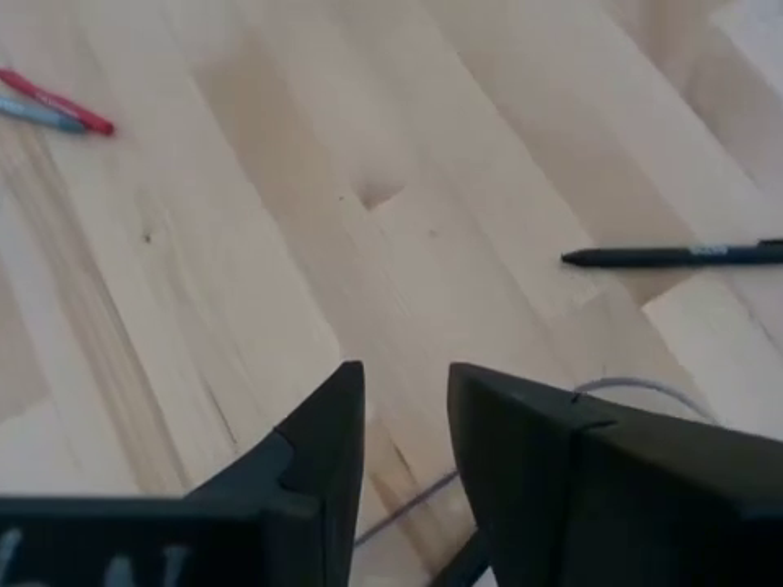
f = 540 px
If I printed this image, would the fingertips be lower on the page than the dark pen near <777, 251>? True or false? True.
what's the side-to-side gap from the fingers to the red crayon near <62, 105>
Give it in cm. Probably 18.8cm left.
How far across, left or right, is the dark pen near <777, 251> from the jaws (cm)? 19.7cm right, more or less.
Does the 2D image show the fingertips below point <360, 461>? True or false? False.
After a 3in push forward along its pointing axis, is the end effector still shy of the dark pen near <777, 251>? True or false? True
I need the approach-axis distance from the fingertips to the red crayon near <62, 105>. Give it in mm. The red crayon near <62, 105>: 235mm.
